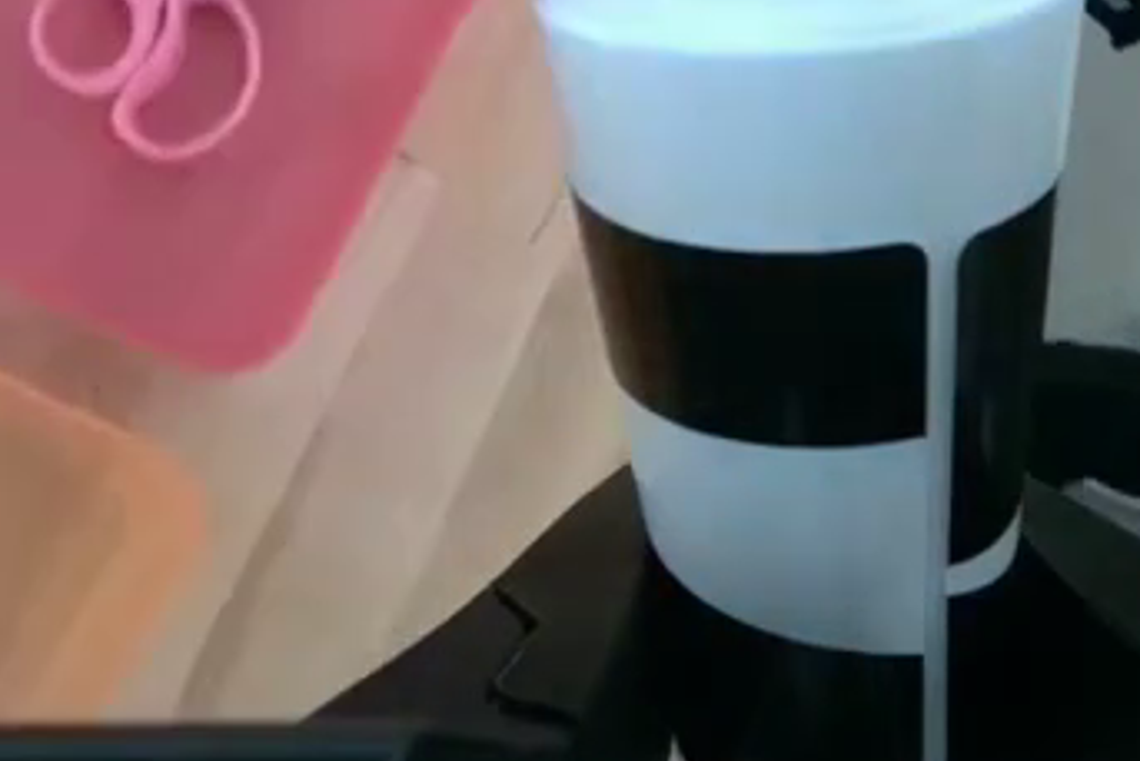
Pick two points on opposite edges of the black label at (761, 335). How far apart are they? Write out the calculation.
Physical span ≈ 2.1 cm
Edge pixels: (602, 315), (925, 357)
Apparent span = √((925 - 602)² + (357 - 315)²) = 326 px
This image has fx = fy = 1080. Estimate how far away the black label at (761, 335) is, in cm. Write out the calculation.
Distance from the camera = focal length × physical span / apparent span = 1080 × 2.1 / 326 = 7.0 cm
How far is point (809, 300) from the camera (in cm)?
6.3
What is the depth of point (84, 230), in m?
0.28
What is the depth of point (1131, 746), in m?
0.07
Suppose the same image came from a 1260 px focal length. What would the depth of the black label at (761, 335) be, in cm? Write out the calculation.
Distance from the camera = focal length × physical span / apparent span = 1260 × 2.1 / 326 = 8.1 cm
